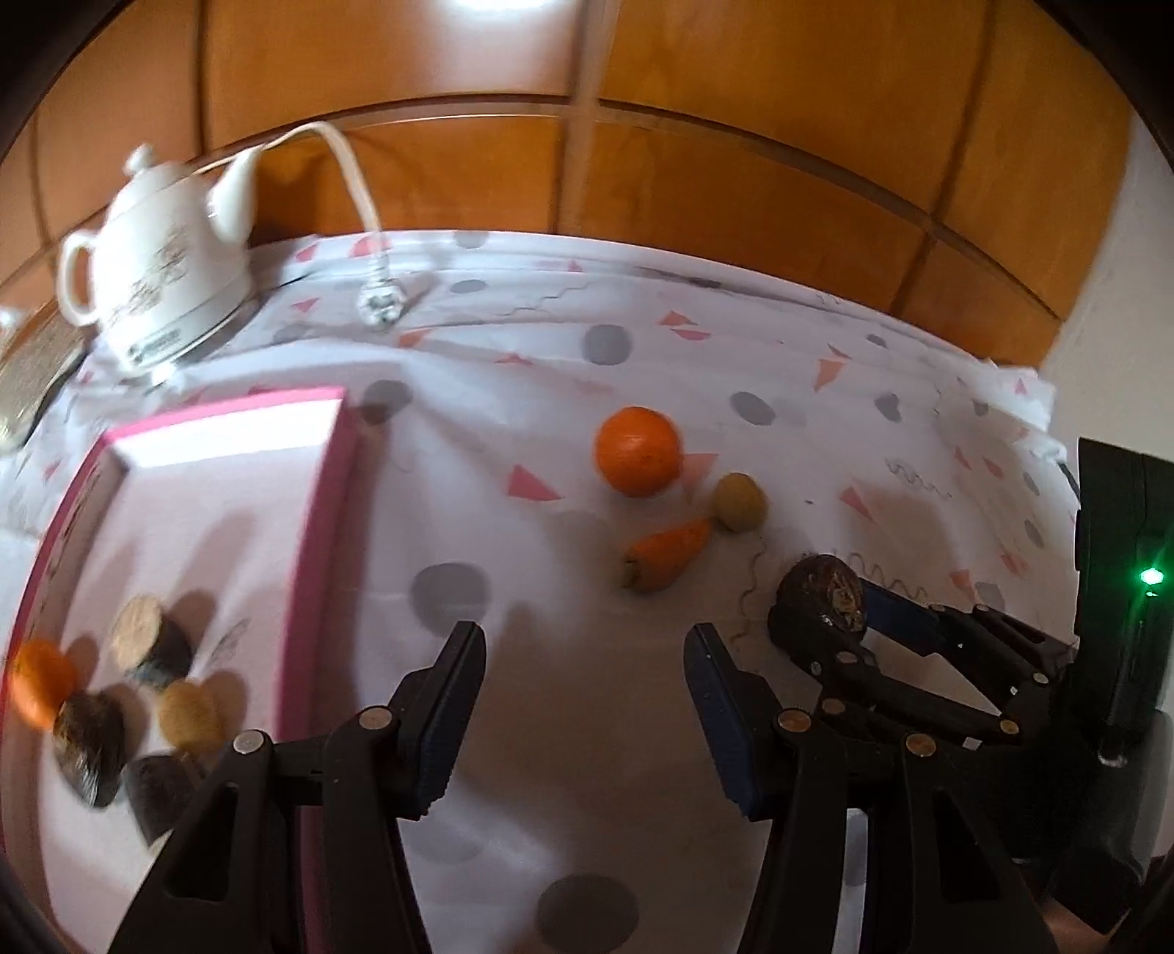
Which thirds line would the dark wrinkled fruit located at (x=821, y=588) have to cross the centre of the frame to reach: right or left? left
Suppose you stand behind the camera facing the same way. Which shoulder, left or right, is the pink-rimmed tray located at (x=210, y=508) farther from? right
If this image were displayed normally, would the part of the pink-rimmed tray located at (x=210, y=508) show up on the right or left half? left
